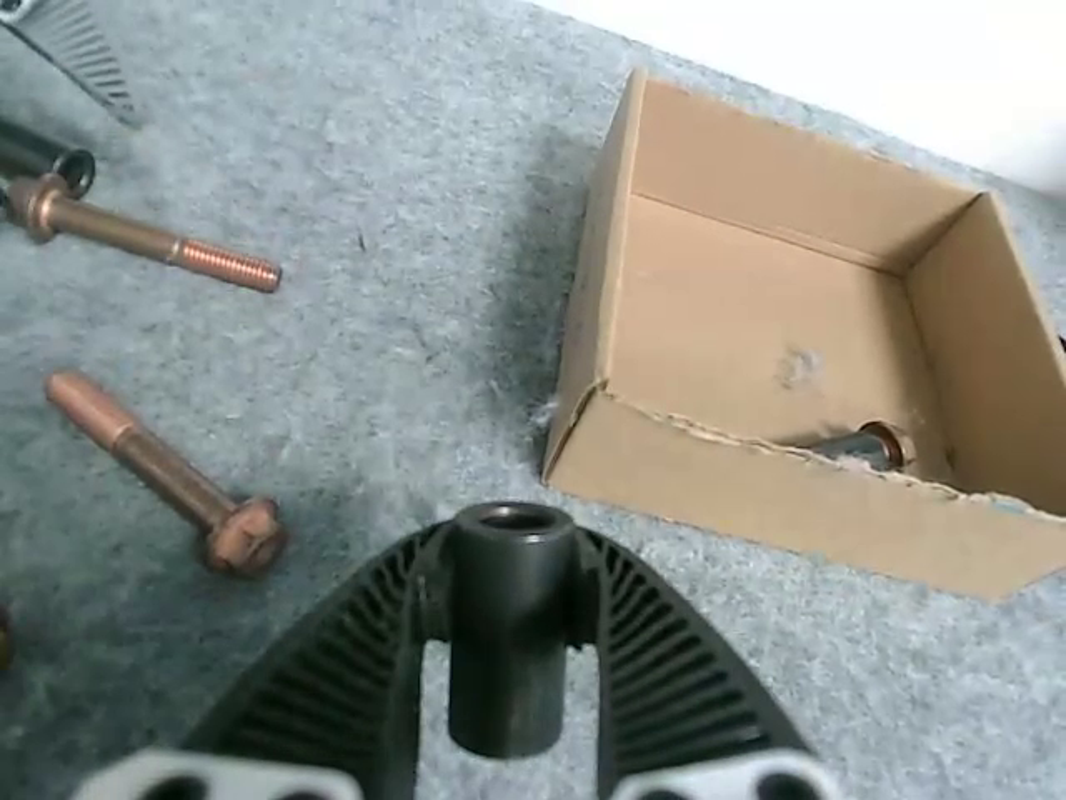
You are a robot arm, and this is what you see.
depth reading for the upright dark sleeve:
4 inches.
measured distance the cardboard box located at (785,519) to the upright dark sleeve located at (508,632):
5 inches.
